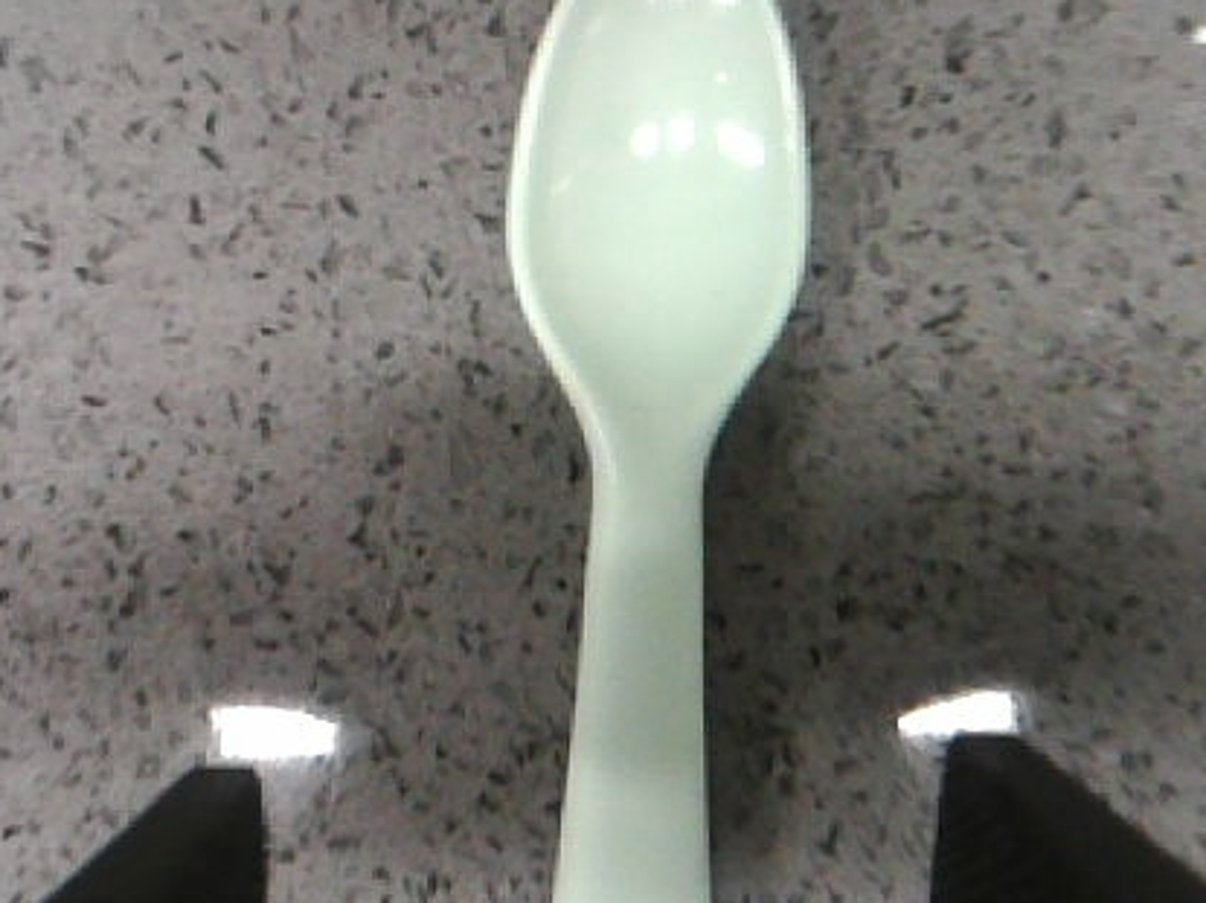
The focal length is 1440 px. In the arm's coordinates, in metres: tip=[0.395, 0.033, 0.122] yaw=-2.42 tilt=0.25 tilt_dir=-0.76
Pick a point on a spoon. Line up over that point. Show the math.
Spoon: at (661, 137)
Where the gripper would land: (595, 690)
Error right in the image: about 0.007 m
Error up in the image: about 0.063 m
Image right, in the arm's axes = (cos(yaw), sin(yaw)) = (cos(-2.42), sin(-2.42)) = (-0.751, -0.661)
Image up, in the arm's axes = (-sin(yaw), cos(yaw)) = (0.661, -0.751)
Move = error right * image right + error up * image up = 0.007 * (-0.751, -0.661) + 0.063 * (0.661, -0.751) = (0.036, -0.052) m
Goal = tip + move = (0.395, 0.033) + (0.036, -0.052) = (0.431, -0.019) m
Length of the move = sqrt(0.036^2 + (-0.052)^2) = 0.063 m
Lined up before moving (within 0.02 m)? 0.063 >= 0.02, so no
